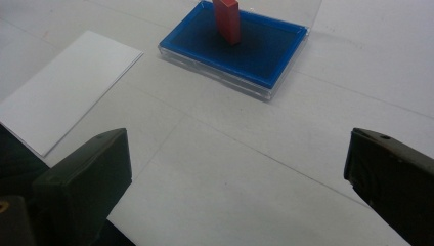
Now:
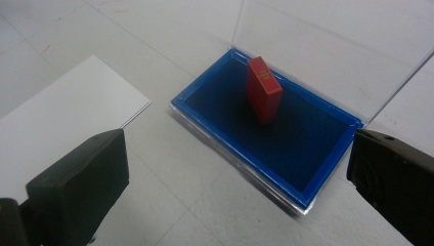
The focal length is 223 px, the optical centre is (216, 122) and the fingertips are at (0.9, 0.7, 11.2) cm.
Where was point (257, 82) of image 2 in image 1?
[220, 4]
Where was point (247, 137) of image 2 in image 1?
[222, 54]
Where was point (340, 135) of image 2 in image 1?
[290, 40]
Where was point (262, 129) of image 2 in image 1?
[233, 48]
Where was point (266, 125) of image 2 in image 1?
[235, 44]
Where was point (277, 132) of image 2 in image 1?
[244, 47]
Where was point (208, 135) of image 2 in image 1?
[193, 60]
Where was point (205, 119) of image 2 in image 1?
[188, 50]
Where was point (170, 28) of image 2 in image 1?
[148, 0]
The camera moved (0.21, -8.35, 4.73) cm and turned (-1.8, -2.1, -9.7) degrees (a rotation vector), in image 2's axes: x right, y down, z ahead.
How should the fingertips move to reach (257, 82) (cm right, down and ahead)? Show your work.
In image 1: (220, 4)
Lens distortion: small
Corrected for the turn = (220, 4) rotated by (1.8, 2.1, 9.7) degrees = (249, -2)
Disparity in y = -2 - 82 = -84 px
Pixels from centre = -2 - 122 = -124 px
Depth = (focal length * move down - pixels from centre * move ahead) / disparity = (223 * (-8.35) - (-124) * 4.73) / (-84) = (-1862.05 - (-586.52)) / (-84) = -1275.53 / (-84) = 15.2 cm
Right of the camera = (x - centre x) * depth / focal length = (257 - 216) * 15.2 / 223 = 2.8 cm
Down from the camera = (y - centre y) * depth / focal length = (82 - 122) * 15.2 / 223 = -2.7 cm
Offset = (right, down, depth) - fingertips = (2.8, -2.7, 15.2) - (0.9, 0.7, 11.2) = (1.9, -3.4, 4.0) cm
If I closed now, would that point be between the fingertips? no
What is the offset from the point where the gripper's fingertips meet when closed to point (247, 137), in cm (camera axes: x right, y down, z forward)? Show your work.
In image 1: (222, 54)
Lens distortion: small
Corrected for the turn = (222, 54) rotated by (1.8, 2.1, 9.7) degrees = (242, 49)
Disparity in y = 49 - 137 = -88 px
Pixels from centre = 49 - 122 = -73 px
Depth = (focal length * move down - pixels from centre * move ahead) / disparity = (223 * (-8.35) - (-73) * 4.73) / (-88) = (-1862.05 - (-345.29)) / (-88) = -1516.76 / (-88) = 17.2 cm
Right of the camera = (x - centre x) * depth / focal length = (247 - 216) * 17.2 / 223 = 2.4 cm
Down from the camera = (y - centre y) * depth / focal length = (137 - 122) * 17.2 / 223 = 1.2 cm
Offset = (right, down, depth) - fingertips = (2.4, 1.2, 17.2) - (0.9, 0.7, 11.2) = (1.5, 0.5, 6.0) cm
If I closed now, would that point be between the fingertips? no
